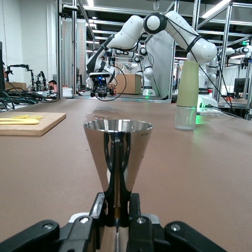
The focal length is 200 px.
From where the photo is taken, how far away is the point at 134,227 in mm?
110

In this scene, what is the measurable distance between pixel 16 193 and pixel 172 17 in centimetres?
113.5

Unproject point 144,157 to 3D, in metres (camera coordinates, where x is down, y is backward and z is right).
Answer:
(0.064, -0.417, 0.038)

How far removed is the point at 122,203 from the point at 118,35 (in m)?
1.145

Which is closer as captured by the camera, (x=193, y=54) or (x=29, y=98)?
(x=193, y=54)

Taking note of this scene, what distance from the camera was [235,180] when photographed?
32.3 centimetres

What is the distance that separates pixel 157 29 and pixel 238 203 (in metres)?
1.006

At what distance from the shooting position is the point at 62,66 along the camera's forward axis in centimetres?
179.1

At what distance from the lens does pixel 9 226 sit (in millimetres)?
201

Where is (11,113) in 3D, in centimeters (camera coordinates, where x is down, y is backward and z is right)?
(-5.1, -81.7, -45.5)

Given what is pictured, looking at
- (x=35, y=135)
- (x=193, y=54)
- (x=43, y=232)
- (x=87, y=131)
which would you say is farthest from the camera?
(x=193, y=54)

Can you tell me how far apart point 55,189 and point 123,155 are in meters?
0.190

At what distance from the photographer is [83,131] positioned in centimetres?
62.8

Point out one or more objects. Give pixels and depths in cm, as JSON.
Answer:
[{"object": "jigger", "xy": [118, 152], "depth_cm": 12.3}]

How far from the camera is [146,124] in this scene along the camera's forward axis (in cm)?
14.9

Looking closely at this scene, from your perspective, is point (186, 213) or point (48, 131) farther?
point (48, 131)

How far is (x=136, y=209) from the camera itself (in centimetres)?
13.4

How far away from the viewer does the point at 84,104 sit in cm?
141.2
